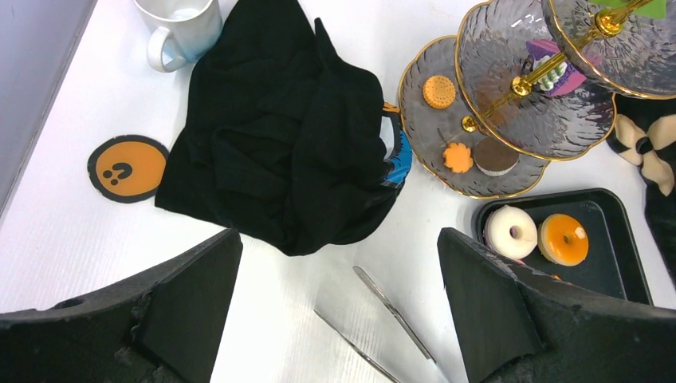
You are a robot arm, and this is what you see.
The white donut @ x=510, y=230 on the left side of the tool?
no
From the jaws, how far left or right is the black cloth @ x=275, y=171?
To be in line with the black cloth @ x=275, y=171, the fingertips should slide 7.3 cm left.
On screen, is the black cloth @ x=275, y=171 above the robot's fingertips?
Yes.
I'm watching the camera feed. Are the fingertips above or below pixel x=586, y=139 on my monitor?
The fingertips appear below pixel x=586, y=139 in the 2D image.
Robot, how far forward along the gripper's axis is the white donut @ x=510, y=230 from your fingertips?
Along the tool axis, the white donut @ x=510, y=230 sits beyond the tool tip by 17.1 cm.
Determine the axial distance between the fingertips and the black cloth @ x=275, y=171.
Depth-wise, along the approach, the black cloth @ x=275, y=171 lies in front of the fingers by 18.3 cm.
